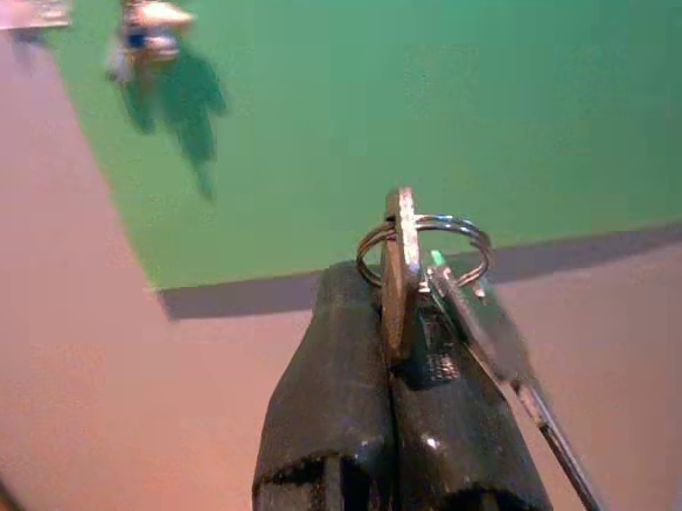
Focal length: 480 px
**Let me know whether the green panel at (446, 85) is farther from the camera than 6 inches. Return a boolean.**
true

**From where this photo was taken, how far away is the surface at (185, 258)? (Unit: inches)**
17.8

**How far does the camera sit from the surface at (460, 74)? (Unit: inches)**
14.4

